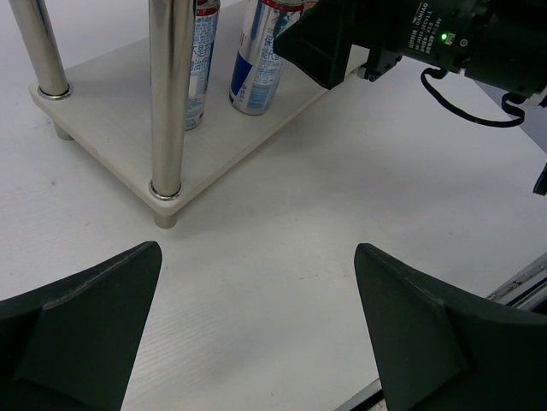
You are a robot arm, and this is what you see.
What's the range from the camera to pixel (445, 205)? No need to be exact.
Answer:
Its depth is about 49 cm.
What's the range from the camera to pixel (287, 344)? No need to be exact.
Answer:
Its depth is about 33 cm.
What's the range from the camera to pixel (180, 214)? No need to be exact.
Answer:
Its depth is about 37 cm.
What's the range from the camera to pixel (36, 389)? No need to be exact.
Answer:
Its depth is about 7 cm.
